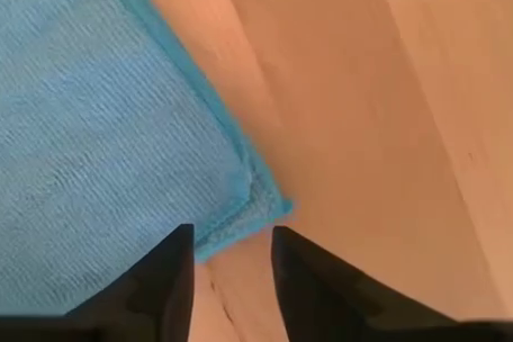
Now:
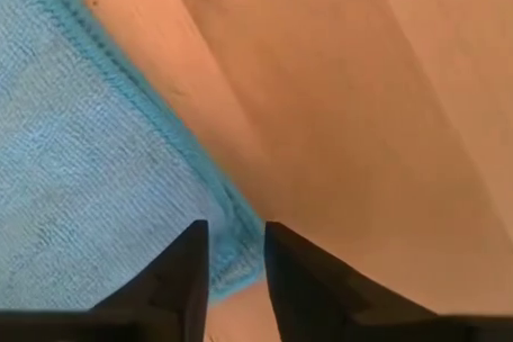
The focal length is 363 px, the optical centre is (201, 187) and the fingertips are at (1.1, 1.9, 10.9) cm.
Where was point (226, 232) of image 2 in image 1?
[241, 178]
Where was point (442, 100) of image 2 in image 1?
[421, 78]
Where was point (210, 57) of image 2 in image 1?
[240, 22]
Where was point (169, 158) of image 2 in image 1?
[196, 109]
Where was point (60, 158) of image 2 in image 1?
[88, 100]
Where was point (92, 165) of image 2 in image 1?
[120, 110]
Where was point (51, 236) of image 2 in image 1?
[67, 178]
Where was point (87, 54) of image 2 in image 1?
[129, 4]
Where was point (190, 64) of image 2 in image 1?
[219, 27]
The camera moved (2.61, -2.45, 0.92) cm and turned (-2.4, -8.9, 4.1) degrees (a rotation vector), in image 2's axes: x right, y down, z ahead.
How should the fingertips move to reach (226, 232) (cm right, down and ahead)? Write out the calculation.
In image 1: (241, 178)
Lens distortion: small
With the camera's turn undone = (241, 178) rotated by (2.4, 8.9, -4.1) degrees = (298, 157)
Disparity in y = 157 − 232 = -75 px
Pixels from centre = 157 − 187 = -30 px
Depth = (focal length × move down − pixels from centre × move ahead) ÷ disparity = (363 × (-2.45) − (-30) × 0.92) ÷ (-75) = (-889.35 − (-27.6)) ÷ (-75) = -861.75 ÷ (-75) = 11.5 cm
Right of the camera = (x − centre x) × depth ÷ focal length = (226 − 201) × 11.5 ÷ 363 = 0.8 cm
Down from the camera = (y − centre y) × depth ÷ focal length = (232 − 187) × 11.5 ÷ 363 = 1.4 cm
From the fingertips = (right, down, depth) − fingertips = (0.8, 1.4, 11.5) − (1.1, 1.9, 10.9) = (-0.3, -0.5, 0.6) cm
Is that point where the fingertips would close? maybe
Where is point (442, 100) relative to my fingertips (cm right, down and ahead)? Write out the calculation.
In image 1: (421, 78)
Lens distortion: small
With the camera's turn undone = (421, 78) rotated by (2.4, 8.9, -4.1) degrees = (501, 27)
Disparity in y = 27 − 100 = -73 px
Pixels from centre = 27 − 187 = -160 px
Depth = (focal length × move down − pixels from centre × move ahead) ÷ disparity = (363 × (-2.45) − (-160) × 0.92) ÷ (-73) = (-889.35 − (-147.2)) ÷ (-73) = -742.15 ÷ (-73) = 10.2 cm
Right of the camera = (x − centre x) × depth ÷ focal length = (442 − 201) × 10.2 ÷ 363 = 6.8 cm
Down from the camera = (y − centre y) × depth ÷ focal length = (100 − 187) × 10.2 ÷ 363 = -2.4 cm
From the fingertips = (right, down, depth) − fingertips = (6.8, -2.4, 10.2) − (1.1, 1.9, 10.9) = (5.7, -4.3, -0.7) cm
Is that point where the fingertips would close? no
